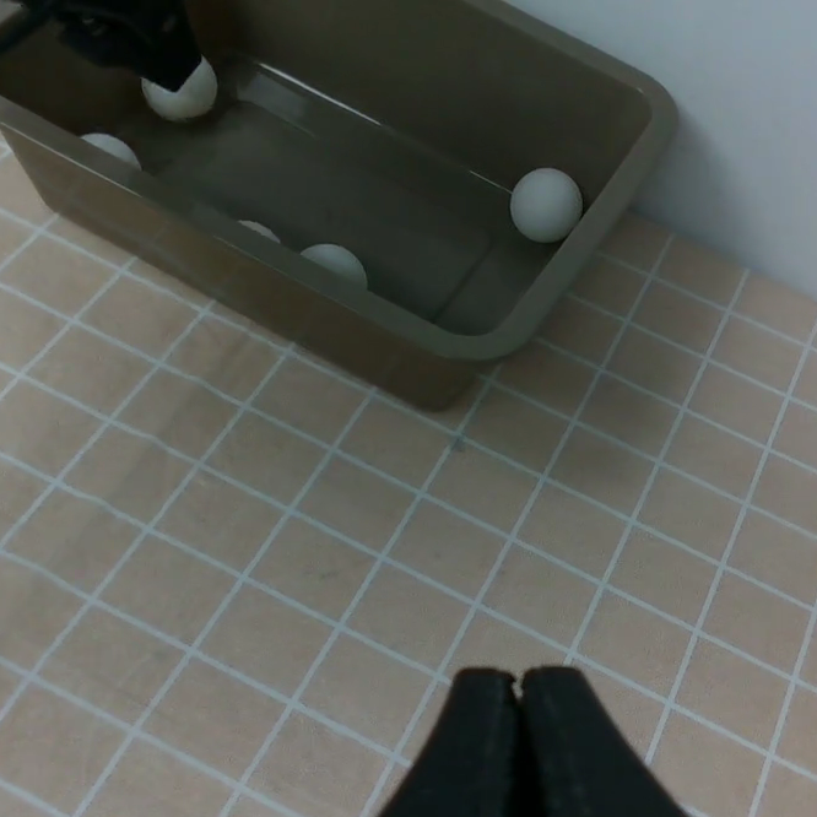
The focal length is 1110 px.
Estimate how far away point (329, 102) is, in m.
0.654
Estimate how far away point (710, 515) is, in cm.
54.6
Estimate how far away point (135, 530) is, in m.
0.489
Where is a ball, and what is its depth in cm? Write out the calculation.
Pixel: (547, 198)
Opposite edges: (519, 231), (571, 179)
Apparent size = √((571 - 519)² + (231 - 179)²) = 74 px
Physical size ≈ 3.9 cm
Distance = focal length × physical size / apparent size = 1110 × 3.9 / 74 = 58.5 cm
